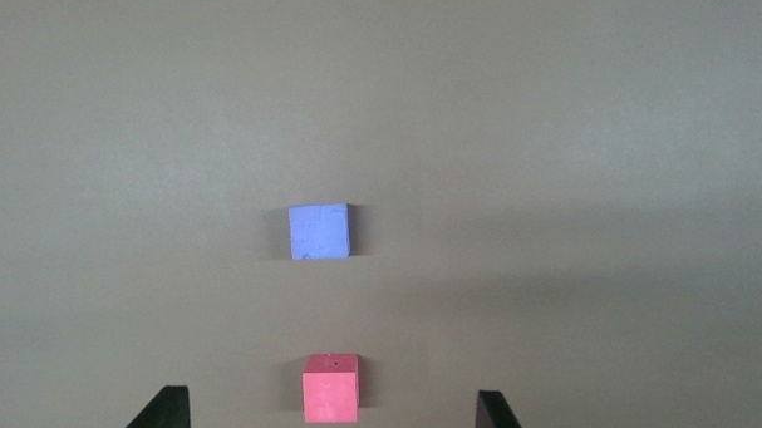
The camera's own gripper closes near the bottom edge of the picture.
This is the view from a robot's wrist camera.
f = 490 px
On which side, left or right, of the fingers is the pinkish-red cube seen at (330, 388)? Going by the photo, left.
Looking at the image, is the purple cube seen at (318, 231) situated on the gripper's left or right? The purple cube seen at (318, 231)? left.
Suppose you drive the end effector forward by 0.15 m. Would you still come up short of the purple cube seen at (318, 231)? Yep.
How much more must the gripper move forward for its fingers to be level with the pinkish-red cube seen at (330, 388) in metres? Round it. Looks like 0.37 m.
